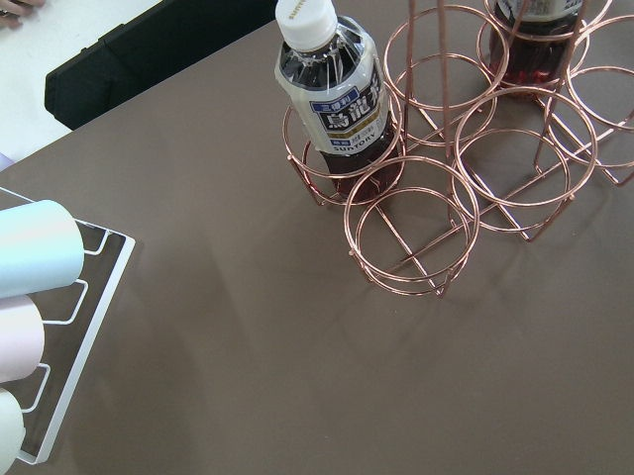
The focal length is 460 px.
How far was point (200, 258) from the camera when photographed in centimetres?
45.2

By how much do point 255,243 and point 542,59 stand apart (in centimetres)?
29.2

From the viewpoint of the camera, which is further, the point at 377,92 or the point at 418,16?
the point at 418,16

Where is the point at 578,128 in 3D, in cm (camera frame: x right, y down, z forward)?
(23.1, -9.9, 40.7)

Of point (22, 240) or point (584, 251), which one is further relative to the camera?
point (584, 251)

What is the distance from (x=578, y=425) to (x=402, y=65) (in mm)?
354

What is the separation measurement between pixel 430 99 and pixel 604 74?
15.5 cm

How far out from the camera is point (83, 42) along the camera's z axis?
705mm

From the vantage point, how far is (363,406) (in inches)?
15.15

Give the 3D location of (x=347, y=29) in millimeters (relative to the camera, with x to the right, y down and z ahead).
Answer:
(17, -120, 262)

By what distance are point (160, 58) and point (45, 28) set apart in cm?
34.4

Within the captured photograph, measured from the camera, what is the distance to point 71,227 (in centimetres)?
37.0

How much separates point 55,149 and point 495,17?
0.47 metres

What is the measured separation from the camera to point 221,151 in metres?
0.48

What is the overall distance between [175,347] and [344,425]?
6.74 inches

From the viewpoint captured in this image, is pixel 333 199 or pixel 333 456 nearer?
pixel 333 456

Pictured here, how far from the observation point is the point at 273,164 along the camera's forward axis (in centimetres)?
46.3

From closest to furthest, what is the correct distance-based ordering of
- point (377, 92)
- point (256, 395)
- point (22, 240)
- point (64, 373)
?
point (377, 92) < point (22, 240) < point (256, 395) < point (64, 373)

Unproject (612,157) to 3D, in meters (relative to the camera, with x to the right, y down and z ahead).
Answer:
(0.254, -0.071, 0.396)

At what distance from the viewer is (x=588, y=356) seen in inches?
14.17

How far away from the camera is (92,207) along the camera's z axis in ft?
1.62

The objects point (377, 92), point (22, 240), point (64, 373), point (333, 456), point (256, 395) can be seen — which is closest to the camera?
point (377, 92)

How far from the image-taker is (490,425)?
0.36 meters
